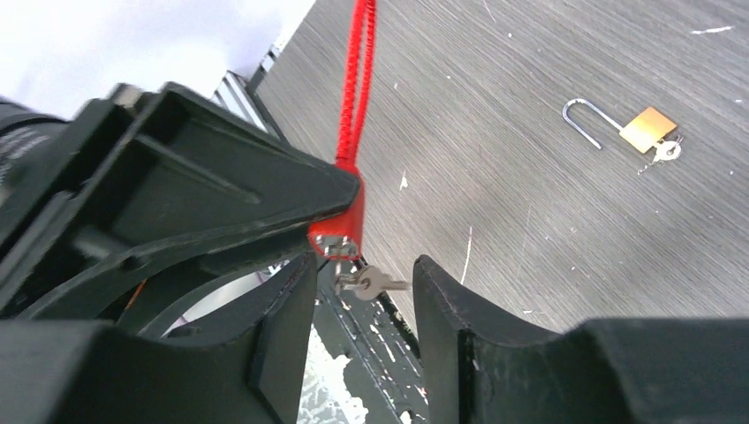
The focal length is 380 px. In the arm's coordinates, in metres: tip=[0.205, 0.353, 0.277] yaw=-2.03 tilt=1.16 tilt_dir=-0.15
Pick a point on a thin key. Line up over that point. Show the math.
Thin key: pixel (375, 282)
Going straight down, the gripper lands at: (522, 277)
Gap right in the image ≈ -0.011 m
Gap up in the image ≈ -0.007 m
Image right, in the arm's axes = (cos(yaw), sin(yaw)) = (cos(-2.03), sin(-2.03)) = (-0.443, -0.896)
Image up, in the arm's axes = (-sin(yaw), cos(yaw)) = (0.896, -0.443)
Move = gap right × image right + gap up × image up = -0.011 × (-0.443, -0.896) + (-0.007) × (0.896, -0.443) = (-0.001, 0.013) m
Target = tip + move = (0.205, 0.353) + (-0.001, 0.013) = (0.204, 0.366) m
Distance to move = √((-0.001)² + 0.013²) = 0.013 m
Lined up already (within 0.02 m)? 0.013 < 0.02, so yes
